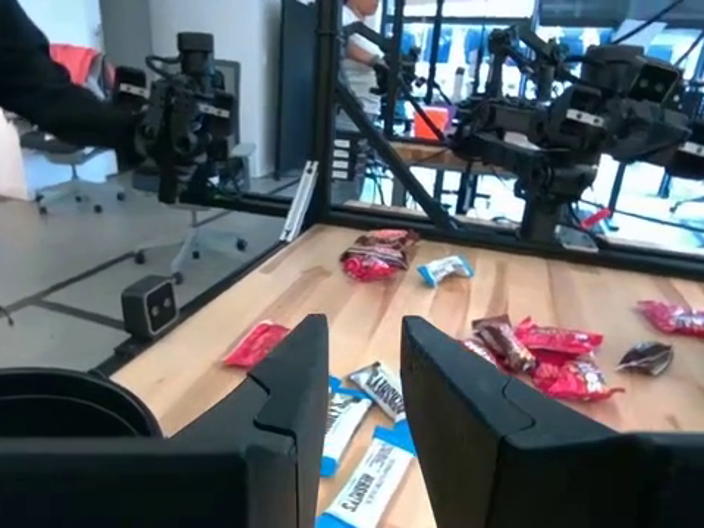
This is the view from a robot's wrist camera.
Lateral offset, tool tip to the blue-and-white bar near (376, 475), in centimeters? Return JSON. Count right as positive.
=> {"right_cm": 1.9}
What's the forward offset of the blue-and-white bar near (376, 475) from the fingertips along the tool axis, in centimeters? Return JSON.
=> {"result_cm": 14.0}
